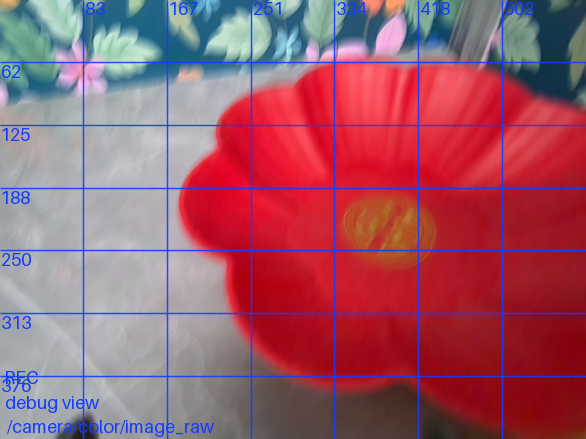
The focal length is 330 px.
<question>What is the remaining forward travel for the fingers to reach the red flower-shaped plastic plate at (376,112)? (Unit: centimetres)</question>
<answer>21 cm</answer>
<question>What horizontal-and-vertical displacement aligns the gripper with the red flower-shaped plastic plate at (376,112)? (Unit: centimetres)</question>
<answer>Right 10 cm, up 6 cm</answer>
